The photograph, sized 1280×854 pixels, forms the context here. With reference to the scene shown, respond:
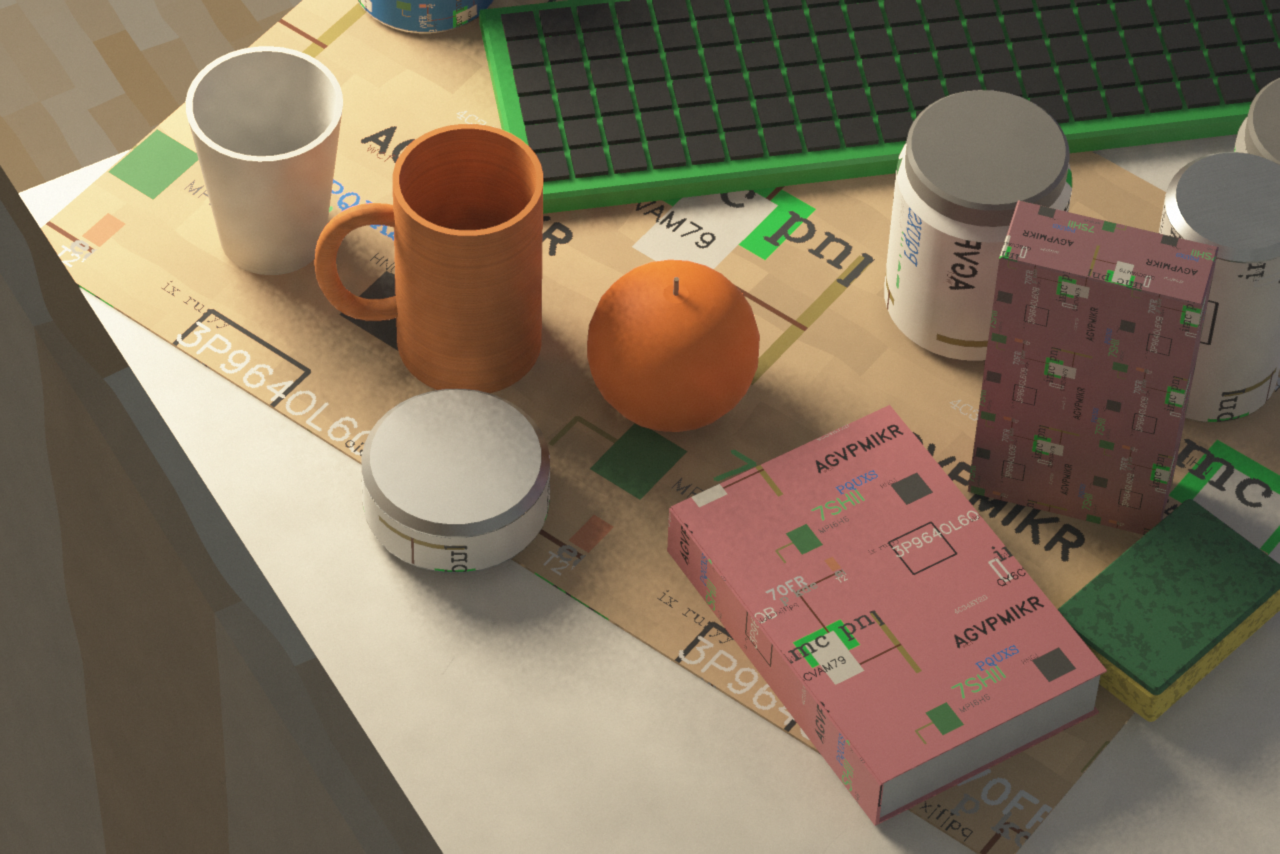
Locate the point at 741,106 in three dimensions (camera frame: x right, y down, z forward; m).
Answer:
(0.049, -0.156, 2.088)

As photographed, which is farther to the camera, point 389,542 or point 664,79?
point 664,79

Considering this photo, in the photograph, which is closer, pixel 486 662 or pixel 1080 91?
pixel 486 662

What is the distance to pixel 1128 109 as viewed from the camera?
6.867ft

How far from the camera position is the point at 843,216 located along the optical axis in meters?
2.068

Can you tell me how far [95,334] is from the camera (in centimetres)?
139.1

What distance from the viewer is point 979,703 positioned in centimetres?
185.0

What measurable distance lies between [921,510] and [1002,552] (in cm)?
4.2

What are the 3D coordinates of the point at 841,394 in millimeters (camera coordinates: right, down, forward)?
(94, -15, 1998)

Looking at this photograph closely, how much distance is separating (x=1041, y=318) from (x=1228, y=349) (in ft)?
0.423

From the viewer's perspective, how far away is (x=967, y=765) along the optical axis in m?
1.859

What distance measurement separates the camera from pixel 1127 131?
2090mm

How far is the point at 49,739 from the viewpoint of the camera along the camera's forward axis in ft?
5.395

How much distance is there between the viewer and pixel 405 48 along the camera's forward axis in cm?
213.1

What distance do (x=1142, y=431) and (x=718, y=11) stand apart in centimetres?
36.3

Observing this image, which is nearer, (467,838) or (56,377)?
(56,377)

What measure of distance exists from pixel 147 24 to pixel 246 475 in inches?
60.25

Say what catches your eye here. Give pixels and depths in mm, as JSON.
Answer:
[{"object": "keyboard", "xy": [847, 82], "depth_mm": 2100}, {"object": "box", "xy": [1089, 367], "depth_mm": 1873}]
